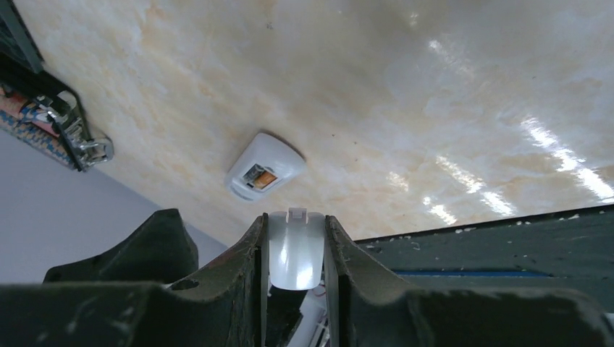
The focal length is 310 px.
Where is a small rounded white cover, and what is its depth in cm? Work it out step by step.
Position in the image: (297, 233)
Edge pixels: (296, 208), (296, 289)
Size in the image = 289 - 208 = 81 px
True size ~ 4.0 cm
Distance = focal length * true size / size in the image = 310 * 4.0 / 81 = 15.3 cm
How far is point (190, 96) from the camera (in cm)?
25.1
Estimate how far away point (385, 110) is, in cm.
17.0
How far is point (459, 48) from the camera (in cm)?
12.4
